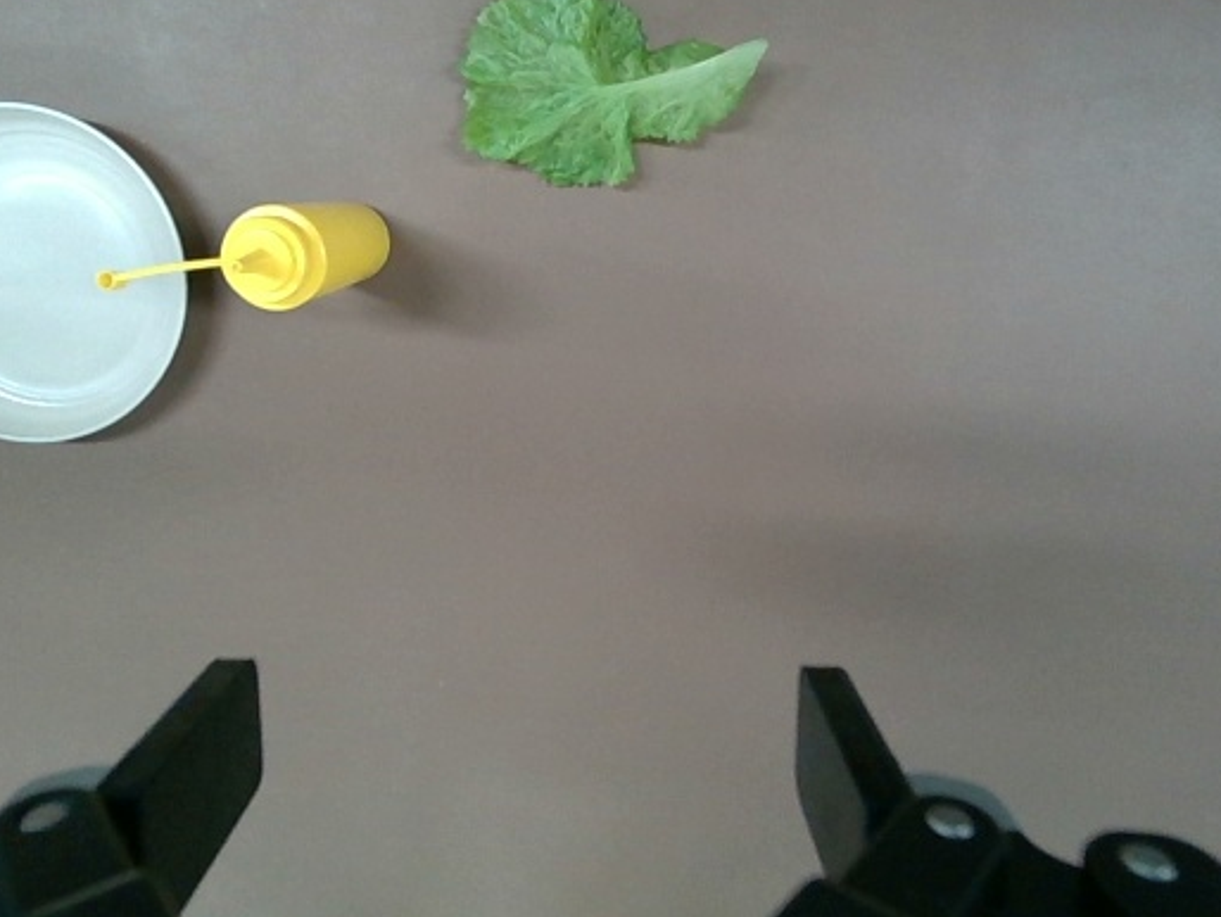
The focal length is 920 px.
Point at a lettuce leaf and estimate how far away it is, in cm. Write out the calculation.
Position in the image: (595, 81)
Endpoints: (463, 47), (709, 130)
Size in pixels = sqrt((709 - 463)**2 + (130 - 47)**2) = 260 px
True size ~ 14.7 cm
Distance from the camera = focal length * true size / size in pixels = 920 * 14.7 / 260 = 52.0 cm
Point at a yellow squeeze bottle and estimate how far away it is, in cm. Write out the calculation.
Position in the image: (310, 250)
Endpoints: (242, 215), (246, 301)
Size in pixels = sqrt((246 - 242)**2 + (301 - 215)**2) = 86 px
True size ~ 3.8 cm
Distance from the camera = focal length * true size / size in pixels = 920 * 3.8 / 86 = 40.7 cm
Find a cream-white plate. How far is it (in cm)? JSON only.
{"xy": [8, 269], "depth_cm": 55.1}
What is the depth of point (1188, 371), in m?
0.555
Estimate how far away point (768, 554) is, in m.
0.579
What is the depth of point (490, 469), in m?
0.573
